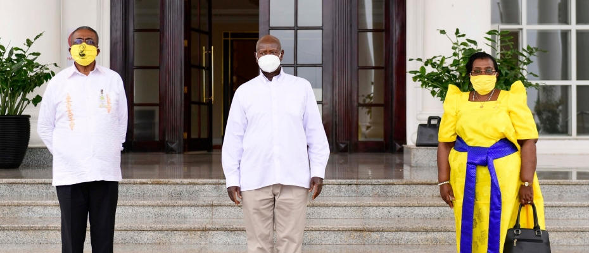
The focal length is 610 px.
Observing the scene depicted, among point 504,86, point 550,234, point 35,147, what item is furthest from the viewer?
point 35,147

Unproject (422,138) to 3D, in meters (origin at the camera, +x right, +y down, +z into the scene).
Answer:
(1.36, 0.13, 6.54)

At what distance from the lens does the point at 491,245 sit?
3.06 m

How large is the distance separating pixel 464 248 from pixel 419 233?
1.21 meters

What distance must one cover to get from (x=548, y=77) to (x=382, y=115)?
2215 millimetres

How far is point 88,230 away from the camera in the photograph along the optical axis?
4.37 metres

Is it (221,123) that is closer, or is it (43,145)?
(43,145)

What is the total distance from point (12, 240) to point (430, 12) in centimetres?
468

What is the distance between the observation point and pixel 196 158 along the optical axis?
25.6 feet

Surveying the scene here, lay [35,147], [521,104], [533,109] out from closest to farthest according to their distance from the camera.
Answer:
[521,104] → [35,147] → [533,109]

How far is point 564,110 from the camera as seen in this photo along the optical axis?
779 cm

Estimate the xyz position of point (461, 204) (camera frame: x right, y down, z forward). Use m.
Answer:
(0.84, 0.39, 3.09)

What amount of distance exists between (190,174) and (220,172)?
1.03 feet

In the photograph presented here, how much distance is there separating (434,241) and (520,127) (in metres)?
1.57

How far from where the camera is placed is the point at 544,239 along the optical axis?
9.20 ft

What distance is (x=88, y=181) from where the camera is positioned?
3.00 metres

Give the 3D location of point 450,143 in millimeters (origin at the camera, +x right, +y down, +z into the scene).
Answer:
(809, 87, 3182)

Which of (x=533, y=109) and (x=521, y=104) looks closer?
(x=521, y=104)

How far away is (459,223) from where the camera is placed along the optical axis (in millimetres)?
3117

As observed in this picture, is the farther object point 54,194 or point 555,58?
point 555,58

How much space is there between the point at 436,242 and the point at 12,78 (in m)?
4.31

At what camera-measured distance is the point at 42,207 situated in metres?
4.68

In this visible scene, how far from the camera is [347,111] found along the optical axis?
28.3 feet
